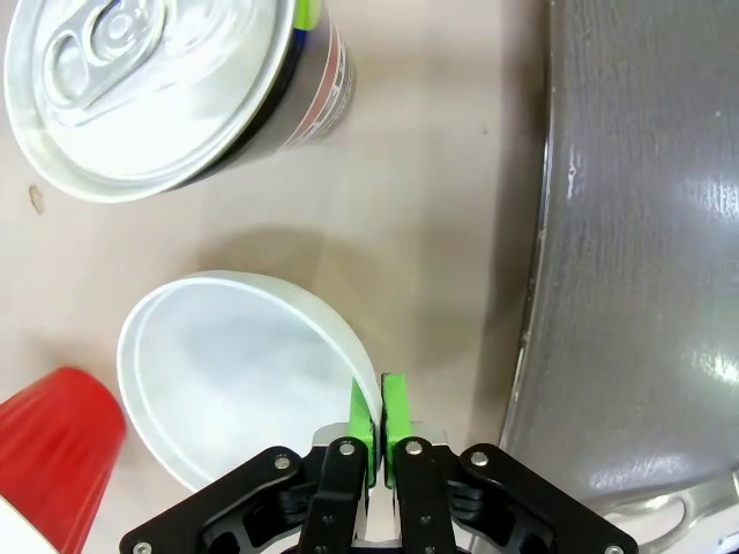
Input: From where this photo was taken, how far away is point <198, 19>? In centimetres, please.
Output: 4.3 cm.
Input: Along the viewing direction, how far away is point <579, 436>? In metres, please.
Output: 0.206 m.
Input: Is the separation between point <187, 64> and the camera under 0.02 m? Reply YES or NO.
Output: NO.
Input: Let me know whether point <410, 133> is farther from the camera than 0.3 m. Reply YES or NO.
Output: NO.
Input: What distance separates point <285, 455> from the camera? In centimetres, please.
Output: 9.7 cm.
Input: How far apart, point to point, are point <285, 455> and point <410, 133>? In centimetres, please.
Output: 12.1 cm.
